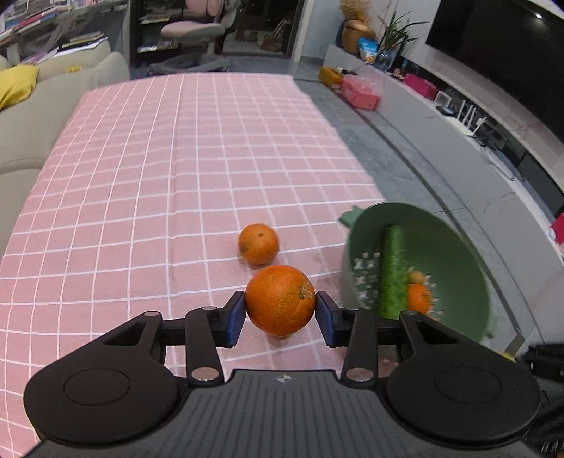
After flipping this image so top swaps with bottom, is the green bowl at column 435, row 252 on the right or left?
right
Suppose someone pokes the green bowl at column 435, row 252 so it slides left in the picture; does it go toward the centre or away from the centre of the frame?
toward the centre
